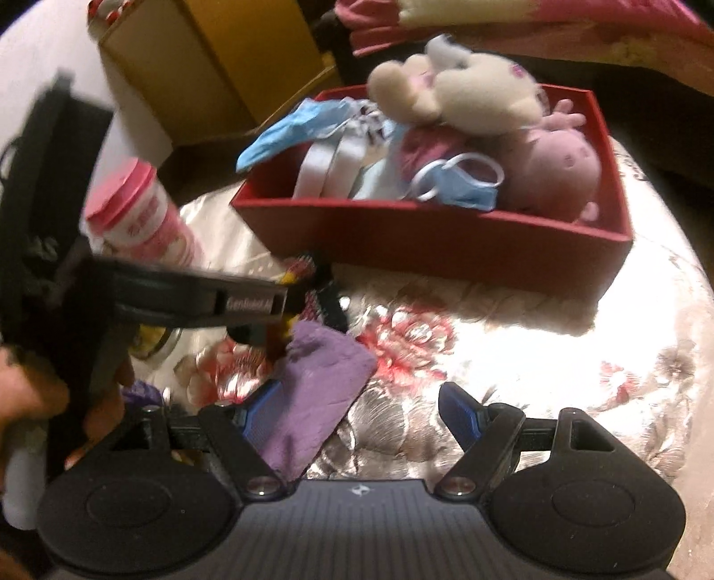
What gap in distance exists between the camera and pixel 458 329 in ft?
0.705

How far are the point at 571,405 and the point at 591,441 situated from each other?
4.83 inches

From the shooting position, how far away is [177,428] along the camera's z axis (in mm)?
76

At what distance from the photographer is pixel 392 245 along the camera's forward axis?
0.732 feet

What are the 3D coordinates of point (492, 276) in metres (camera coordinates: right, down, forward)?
(0.089, -0.023, 0.210)

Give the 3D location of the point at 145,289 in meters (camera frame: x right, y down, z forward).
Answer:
(-0.070, -0.007, 0.092)

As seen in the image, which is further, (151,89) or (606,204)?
(151,89)

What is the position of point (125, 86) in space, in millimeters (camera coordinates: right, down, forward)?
(-743, -708, 666)

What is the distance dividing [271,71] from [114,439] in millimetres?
917

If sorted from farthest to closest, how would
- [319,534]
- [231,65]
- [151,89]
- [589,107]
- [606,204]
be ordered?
[151,89] > [231,65] > [589,107] > [606,204] > [319,534]

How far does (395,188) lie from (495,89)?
101 mm

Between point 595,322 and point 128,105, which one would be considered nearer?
point 595,322

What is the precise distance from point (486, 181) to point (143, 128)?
113.5cm

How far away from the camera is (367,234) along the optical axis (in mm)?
222

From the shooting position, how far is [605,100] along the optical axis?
11.28 inches

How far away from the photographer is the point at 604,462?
5.3 centimetres

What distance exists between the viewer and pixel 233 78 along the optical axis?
0.604 m

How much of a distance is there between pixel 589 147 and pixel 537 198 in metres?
0.045

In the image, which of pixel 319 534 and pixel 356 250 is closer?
pixel 319 534

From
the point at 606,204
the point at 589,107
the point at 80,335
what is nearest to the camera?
the point at 80,335

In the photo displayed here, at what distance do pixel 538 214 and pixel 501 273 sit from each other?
0.161 feet

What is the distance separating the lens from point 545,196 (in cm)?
15.6

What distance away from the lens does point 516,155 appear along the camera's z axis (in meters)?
0.160
